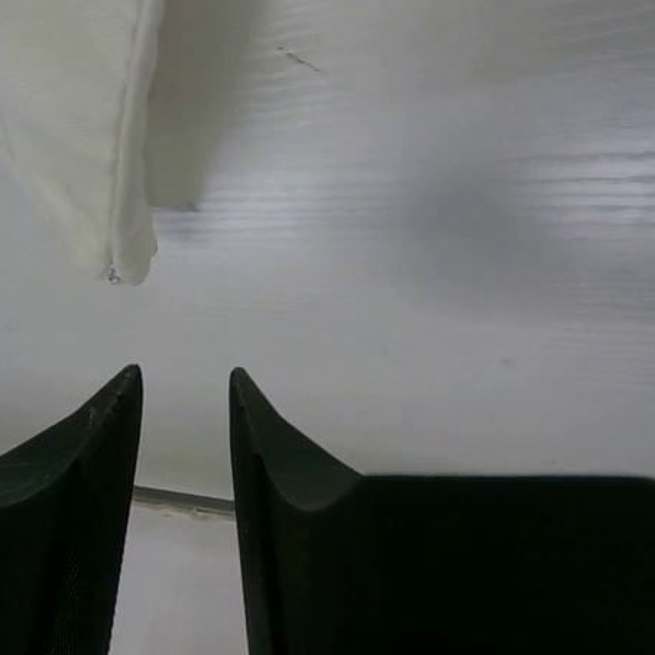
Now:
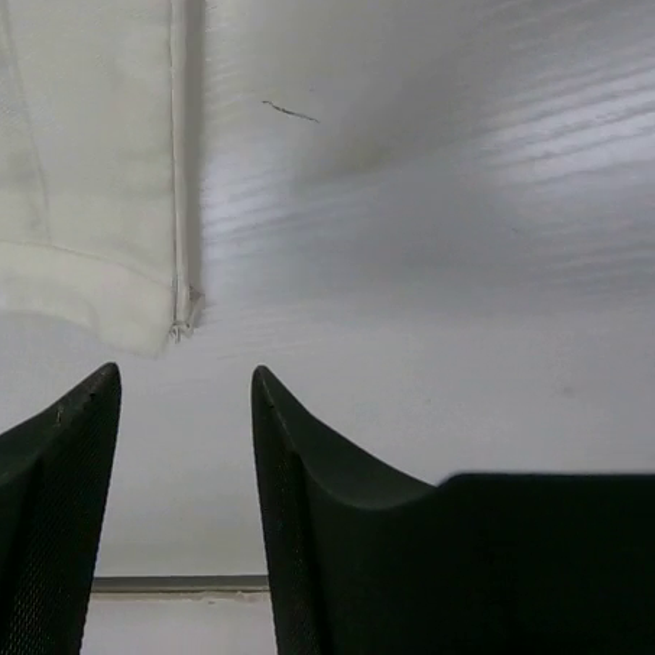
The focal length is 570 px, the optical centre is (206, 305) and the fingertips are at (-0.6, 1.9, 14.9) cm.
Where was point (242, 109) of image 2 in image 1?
[261, 52]
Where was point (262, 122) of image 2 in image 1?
[277, 67]
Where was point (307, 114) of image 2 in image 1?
[315, 65]
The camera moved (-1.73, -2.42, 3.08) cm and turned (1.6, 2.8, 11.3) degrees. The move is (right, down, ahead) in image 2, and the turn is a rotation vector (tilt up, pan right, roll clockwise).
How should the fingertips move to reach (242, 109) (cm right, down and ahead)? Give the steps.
In image 1: (261, 52)
Lens distortion: small
With the camera's turn undone = (261, 52) rotated by (-1.6, -2.8, -11.3) degrees = (184, 68)
Parallax in x = 184 − 242 = -58 px
Pixels from centre = 184 − 206 = -22 px
Depth = (focal length × move right − pixels from centre × move ahead) ÷ parallax = (570 × (-1.73) − (-22) × 3.08) ÷ (-58) = (-986.1 − (-67.76)) ÷ (-58) = -918.34 ÷ (-58) = 15.8 cm
Right of the camera = (x − centre x) × depth ÷ focal length = (242 − 206) × 15.8 ÷ 570 = 1.0 cm
Down from the camera = (y − centre y) × depth ÷ focal length = (109 − 305) × 15.8 ÷ 570 = -5.4 cm
From the fingertips = (right, down, depth) − fingertips = (1.0, -5.4, 15.8) − (-0.6, 1.9, 14.9) = (1.6, -7.3, 0.9) cm
If I closed now, would that point be between the fingertips? no
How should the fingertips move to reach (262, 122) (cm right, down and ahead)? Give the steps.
In image 1: (277, 67)
Lens distortion: small
With the camera's turn undone = (277, 67) rotated by (-1.6, -2.8, -11.3) degrees = (203, 80)
Parallax in x = 203 − 262 = -59 px
Pixels from centre = 203 − 206 = -3 px
Depth = (focal length × move right − pixels from centre × move ahead) ÷ parallax = (570 × (-1.73) − (-3) × 3.08) ÷ (-59) = (-986.1 − (-9.24)) ÷ (-59) = -976.86 ÷ (-59) = 16.6 cm
Right of the camera = (x − centre x) × depth ÷ focal length = (262 − 206) × 16.6 ÷ 570 = 1.6 cm
Down from the camera = (y − centre y) × depth ÷ focal length = (122 − 305) × 16.6 ÷ 570 = -5.3 cm
From the fingertips = (right, down, depth) − fingertips = (1.6, -5.3, 16.6) − (-0.6, 1.9, 14.9) = (2.2, -7.2, 1.7) cm
If I closed now, would that point be between the fingertips? no
